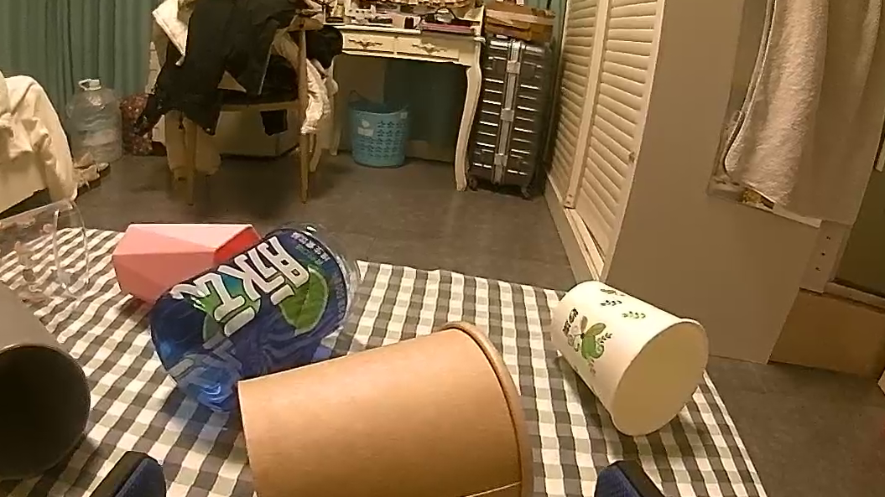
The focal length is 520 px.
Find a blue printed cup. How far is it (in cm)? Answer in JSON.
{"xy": [252, 312], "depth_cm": 22.5}
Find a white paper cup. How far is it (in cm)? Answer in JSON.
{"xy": [631, 354], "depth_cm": 23.1}
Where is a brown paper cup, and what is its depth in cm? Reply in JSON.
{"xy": [388, 443], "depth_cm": 15.2}
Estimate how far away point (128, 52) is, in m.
2.68
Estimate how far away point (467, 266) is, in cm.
162.2
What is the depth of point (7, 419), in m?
0.21
